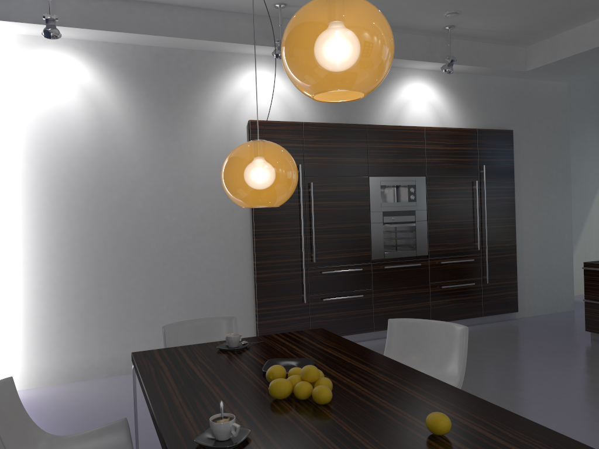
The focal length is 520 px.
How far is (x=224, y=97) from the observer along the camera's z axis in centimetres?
538

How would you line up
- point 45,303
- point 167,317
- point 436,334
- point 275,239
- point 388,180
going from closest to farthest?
point 436,334
point 45,303
point 167,317
point 275,239
point 388,180

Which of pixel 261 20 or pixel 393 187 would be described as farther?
pixel 393 187

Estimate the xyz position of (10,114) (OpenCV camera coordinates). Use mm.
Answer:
(-2583, -985, 4633)

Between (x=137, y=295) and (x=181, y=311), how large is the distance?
0.47 m

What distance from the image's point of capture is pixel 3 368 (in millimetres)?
4620

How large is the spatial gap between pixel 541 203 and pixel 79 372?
6041mm

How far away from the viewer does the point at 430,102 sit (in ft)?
20.9

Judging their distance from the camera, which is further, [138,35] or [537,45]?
[537,45]

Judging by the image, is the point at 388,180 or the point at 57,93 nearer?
the point at 57,93

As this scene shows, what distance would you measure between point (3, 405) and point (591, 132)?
920 cm

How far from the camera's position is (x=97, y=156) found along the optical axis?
4910mm

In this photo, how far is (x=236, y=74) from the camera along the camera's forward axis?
5427mm

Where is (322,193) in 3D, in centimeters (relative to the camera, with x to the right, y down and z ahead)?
(25, -35, 575)

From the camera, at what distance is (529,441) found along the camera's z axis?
1.55 meters

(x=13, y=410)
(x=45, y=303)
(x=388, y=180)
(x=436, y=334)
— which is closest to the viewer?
(x=13, y=410)

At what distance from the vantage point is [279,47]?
496cm

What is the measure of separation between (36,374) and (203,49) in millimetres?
3493

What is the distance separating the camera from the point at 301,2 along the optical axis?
16.2 ft

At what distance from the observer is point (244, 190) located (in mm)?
2263

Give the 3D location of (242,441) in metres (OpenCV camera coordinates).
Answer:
(-0.18, 0.68, 1.62)

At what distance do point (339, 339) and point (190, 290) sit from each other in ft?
8.87

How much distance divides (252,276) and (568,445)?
13.7ft
